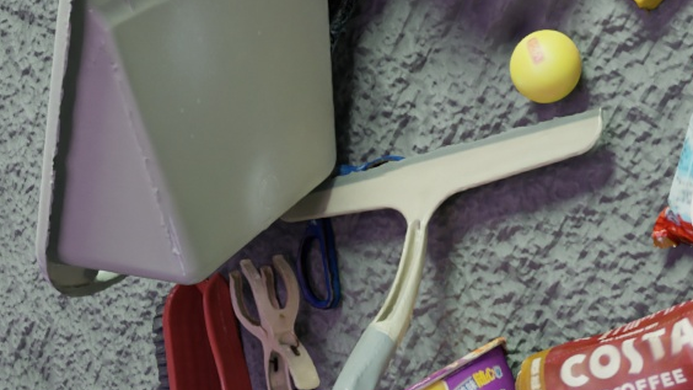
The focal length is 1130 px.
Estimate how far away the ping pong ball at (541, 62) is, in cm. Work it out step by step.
Edge pixels: (545, 29), (545, 104)
Real size ~ 4.3 cm
Size in the image = 104 - 29 = 75 px
Depth = focal length * real size / size in the image = 1130 * 4.3 / 75 = 64.8 cm
